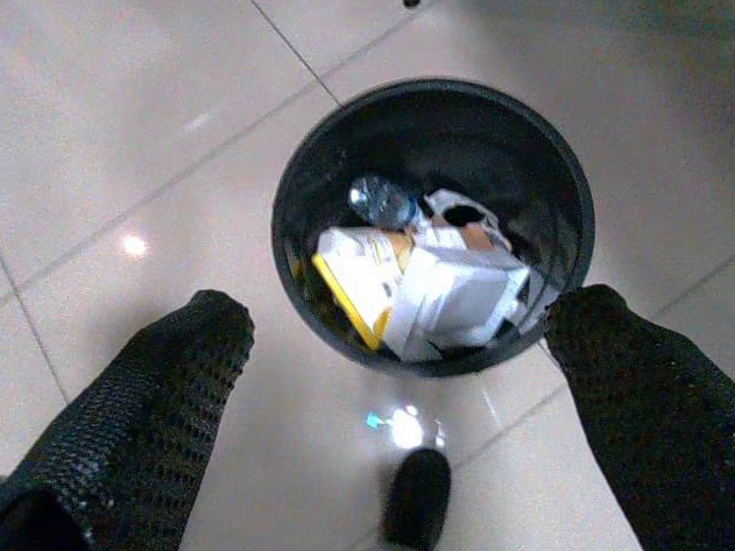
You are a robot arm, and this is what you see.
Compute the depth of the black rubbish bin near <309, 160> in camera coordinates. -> The photo places the black rubbish bin near <309, 160> at a depth of 16.3 inches.
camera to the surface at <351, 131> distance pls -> The scene depth at the surface at <351, 131> is 17.0 inches.
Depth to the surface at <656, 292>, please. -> The surface at <656, 292> sits 23.2 inches from the camera.
